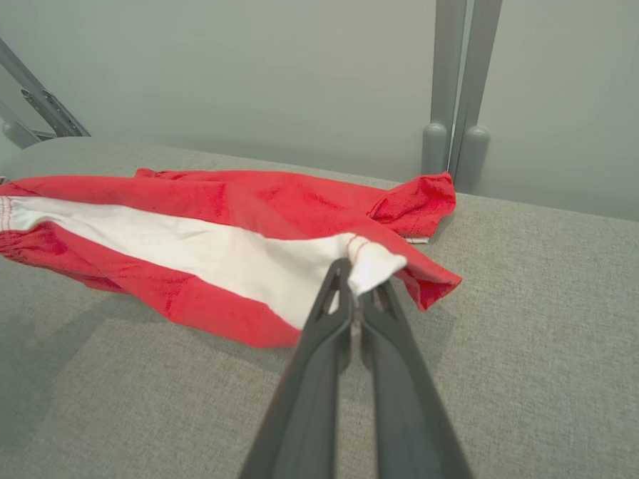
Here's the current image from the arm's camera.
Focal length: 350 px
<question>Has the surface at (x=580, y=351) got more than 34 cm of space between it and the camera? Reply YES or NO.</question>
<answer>NO</answer>
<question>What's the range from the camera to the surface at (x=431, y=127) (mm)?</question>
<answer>571 mm</answer>
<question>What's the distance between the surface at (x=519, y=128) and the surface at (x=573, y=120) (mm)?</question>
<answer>72 mm</answer>
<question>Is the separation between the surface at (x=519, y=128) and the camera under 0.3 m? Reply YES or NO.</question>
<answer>NO</answer>
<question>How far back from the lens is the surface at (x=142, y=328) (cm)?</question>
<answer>29.7 cm</answer>
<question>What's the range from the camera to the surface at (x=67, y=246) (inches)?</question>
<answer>8.5 in</answer>
